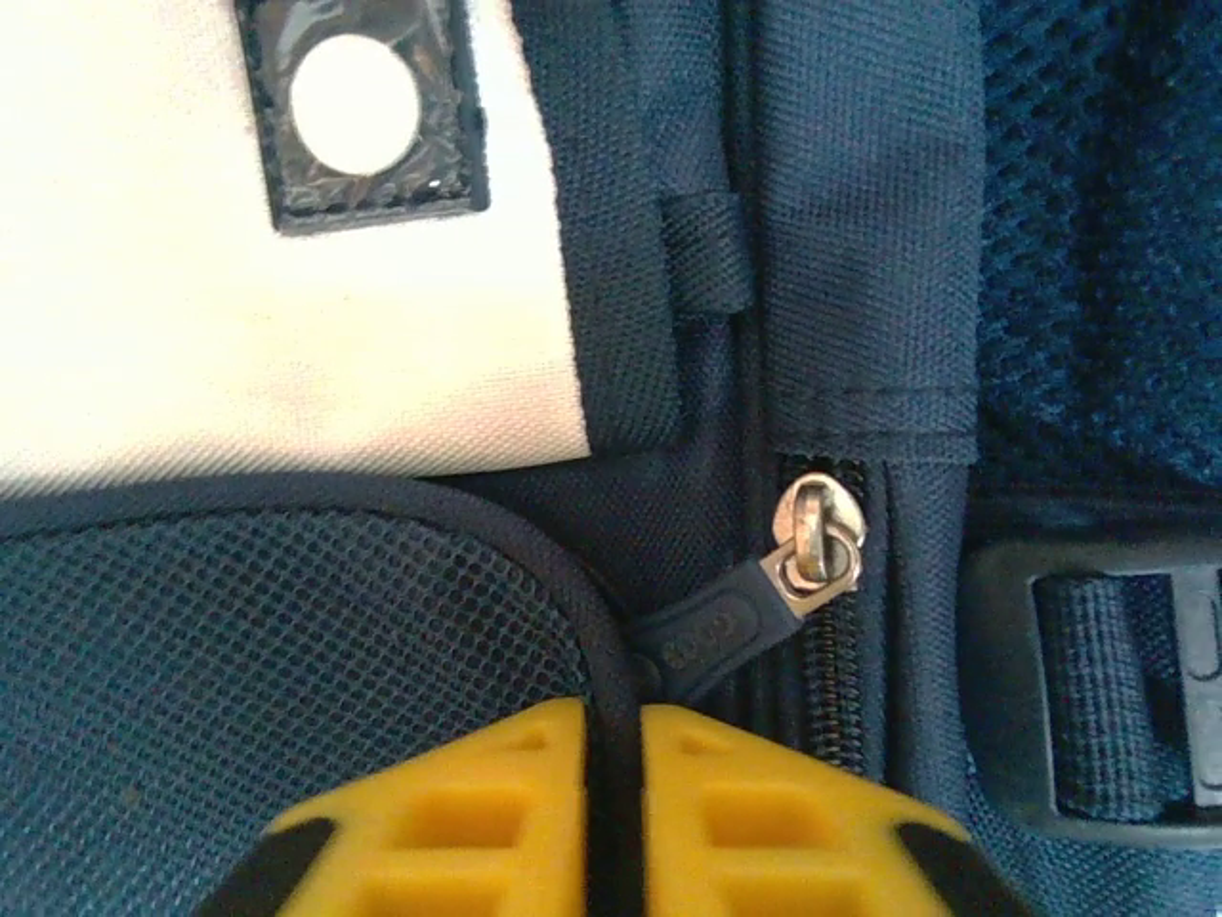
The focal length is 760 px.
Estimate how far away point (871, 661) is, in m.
0.089
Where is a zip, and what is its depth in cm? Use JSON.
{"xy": [690, 644], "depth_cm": 8.9}
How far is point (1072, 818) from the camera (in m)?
0.085
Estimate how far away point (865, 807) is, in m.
0.067
